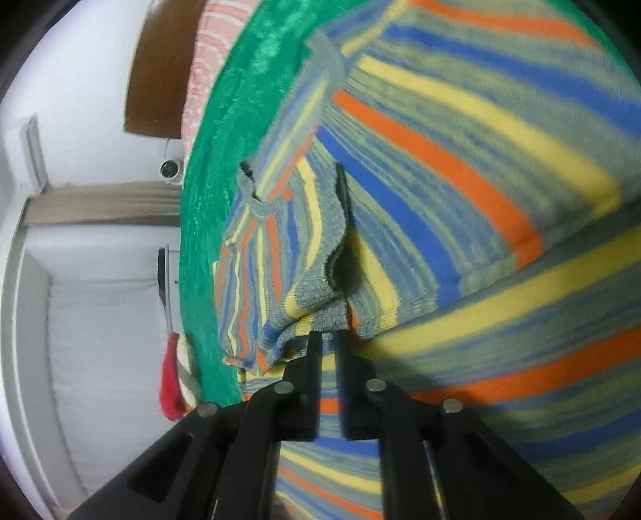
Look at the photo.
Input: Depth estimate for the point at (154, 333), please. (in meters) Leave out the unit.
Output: 2.042
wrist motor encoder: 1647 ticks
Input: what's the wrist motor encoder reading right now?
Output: the wrist motor encoder reads 1647 ticks.
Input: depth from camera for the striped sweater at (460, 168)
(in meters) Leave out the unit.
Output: 0.067
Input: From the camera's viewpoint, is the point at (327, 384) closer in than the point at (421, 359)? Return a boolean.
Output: False
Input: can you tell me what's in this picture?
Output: a black two-fingered gripper is reaching over a striped knit sweater spread on a green surface, with a white wall and a window-like recess off to the left.
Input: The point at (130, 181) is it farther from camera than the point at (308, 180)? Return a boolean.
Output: True
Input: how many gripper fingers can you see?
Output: two fingers
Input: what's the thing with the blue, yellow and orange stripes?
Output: it's a striped knit garment that looks like a sweater.
